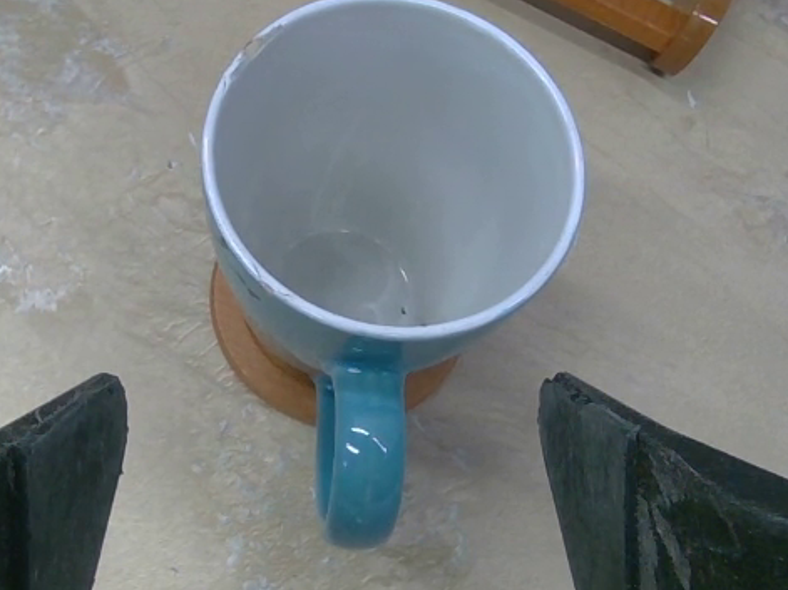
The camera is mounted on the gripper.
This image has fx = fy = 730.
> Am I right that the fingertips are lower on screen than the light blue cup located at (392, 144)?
Yes.
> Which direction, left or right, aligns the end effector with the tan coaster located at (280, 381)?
Left!
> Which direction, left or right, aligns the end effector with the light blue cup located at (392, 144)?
Right!
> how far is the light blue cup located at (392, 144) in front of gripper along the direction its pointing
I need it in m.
About 0.081 m.
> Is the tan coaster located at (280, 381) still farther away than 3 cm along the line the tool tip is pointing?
yes
